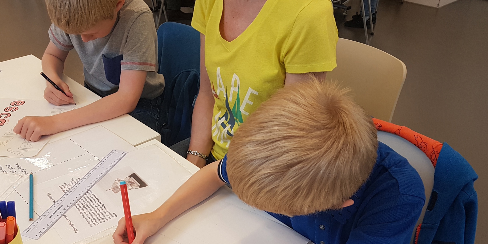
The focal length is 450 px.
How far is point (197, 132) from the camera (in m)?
1.179
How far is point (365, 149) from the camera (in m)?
0.687
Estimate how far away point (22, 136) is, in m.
1.023
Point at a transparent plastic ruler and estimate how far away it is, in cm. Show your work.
Location: (72, 195)
Edge pixels: (26, 237), (123, 151)
Apparent size = sqrt((123 - 26)^2 + (237 - 151)^2) = 130 px
Real size: about 25.0 cm
Distance from the camera = focal length * real size / apparent size = 450 * 25.0 / 130 = 86.5 cm
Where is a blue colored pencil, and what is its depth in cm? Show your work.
Location: (30, 197)
Edge pixels: (30, 172), (31, 220)
Apparent size = sqrt((31 - 30)^2 + (220 - 172)^2) = 48 px
Real size: about 9.1 cm
Distance from the camera = focal length * real size / apparent size = 450 * 9.1 / 48 = 85.3 cm
